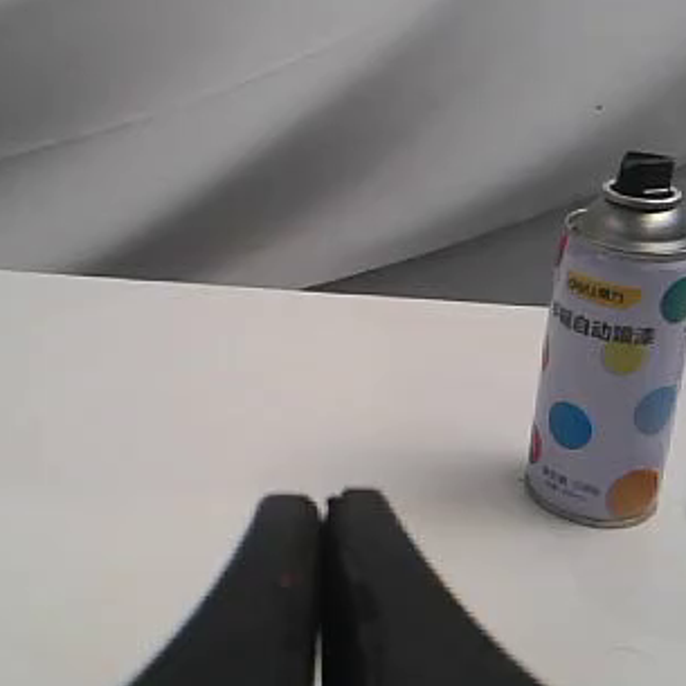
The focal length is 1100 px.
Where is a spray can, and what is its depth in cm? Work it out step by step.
Pixel: (628, 253)
Edge pixels: (579, 519), (651, 155)
Size in pixels = √((651 − 579)² + (519 − 155)²) = 371 px
True size ≈ 16.1 cm
Depth = focal length × true size ÷ size in pixels = 1100 × 16.1 ÷ 371 = 47.7 cm
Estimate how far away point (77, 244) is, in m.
0.957
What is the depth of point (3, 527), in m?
0.475
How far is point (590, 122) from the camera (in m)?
0.920
